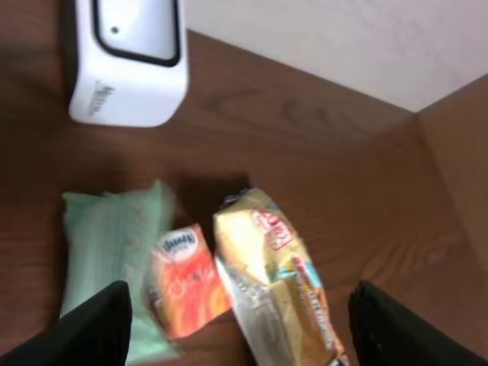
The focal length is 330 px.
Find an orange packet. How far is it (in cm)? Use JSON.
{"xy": [191, 300], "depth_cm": 24.1}
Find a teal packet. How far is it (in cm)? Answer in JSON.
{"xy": [117, 224], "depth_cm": 21.7}
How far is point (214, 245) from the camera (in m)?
0.308
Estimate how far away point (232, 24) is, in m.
0.403
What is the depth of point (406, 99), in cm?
74.5
